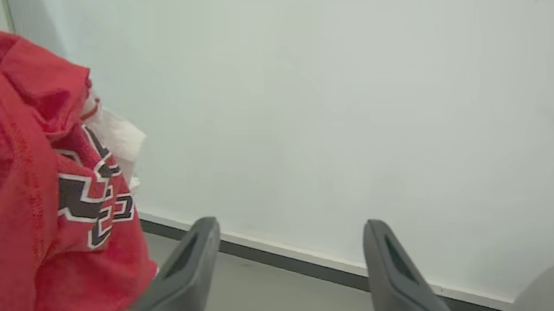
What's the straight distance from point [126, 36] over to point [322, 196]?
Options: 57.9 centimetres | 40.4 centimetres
57.9 centimetres
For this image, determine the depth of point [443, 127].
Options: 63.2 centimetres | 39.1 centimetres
63.2 centimetres
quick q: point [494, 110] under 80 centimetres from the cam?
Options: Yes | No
Yes
